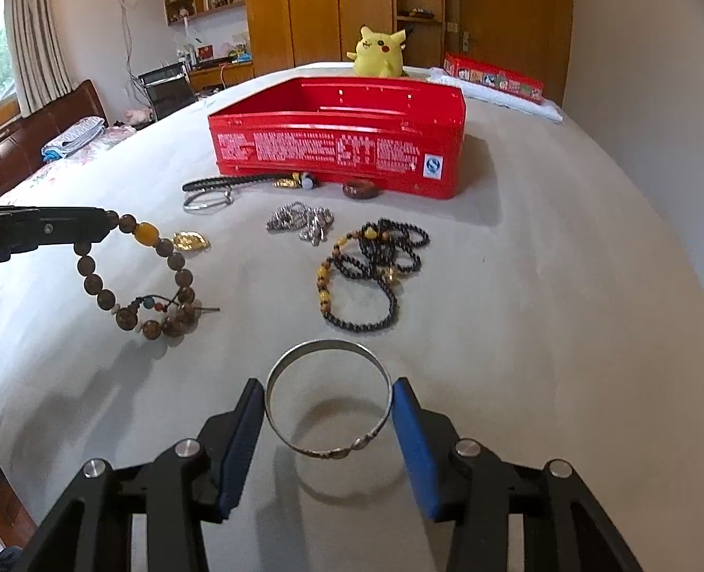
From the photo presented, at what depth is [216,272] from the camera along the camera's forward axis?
0.201m

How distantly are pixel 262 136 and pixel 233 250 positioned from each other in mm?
128

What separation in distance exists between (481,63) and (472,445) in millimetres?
1055

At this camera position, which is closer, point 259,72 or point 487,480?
point 487,480

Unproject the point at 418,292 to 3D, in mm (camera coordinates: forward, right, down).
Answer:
(188, 39, 4)

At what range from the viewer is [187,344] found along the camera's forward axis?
159mm

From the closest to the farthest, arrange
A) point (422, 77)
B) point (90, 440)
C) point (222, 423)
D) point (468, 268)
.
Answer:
point (222, 423) → point (90, 440) → point (468, 268) → point (422, 77)

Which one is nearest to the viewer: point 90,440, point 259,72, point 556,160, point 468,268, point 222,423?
point 222,423

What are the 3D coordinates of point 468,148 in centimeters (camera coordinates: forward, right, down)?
(36.4, 14.7, -17.2)

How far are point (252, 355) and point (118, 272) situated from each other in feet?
0.474

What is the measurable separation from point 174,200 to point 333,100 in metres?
0.290

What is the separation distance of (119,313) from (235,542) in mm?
128

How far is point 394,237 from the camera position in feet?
0.707

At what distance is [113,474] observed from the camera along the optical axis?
55 millimetres

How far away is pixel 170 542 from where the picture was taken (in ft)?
0.129

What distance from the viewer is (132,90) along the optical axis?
207.5 cm

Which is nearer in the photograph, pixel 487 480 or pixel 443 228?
pixel 487 480

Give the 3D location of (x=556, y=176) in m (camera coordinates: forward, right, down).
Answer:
(0.335, 0.258, -0.140)

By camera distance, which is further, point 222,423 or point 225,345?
point 225,345

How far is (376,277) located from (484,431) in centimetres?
10.5

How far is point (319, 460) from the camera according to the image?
0.120 metres

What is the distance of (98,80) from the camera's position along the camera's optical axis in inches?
66.22

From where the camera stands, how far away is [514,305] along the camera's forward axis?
18.0 centimetres
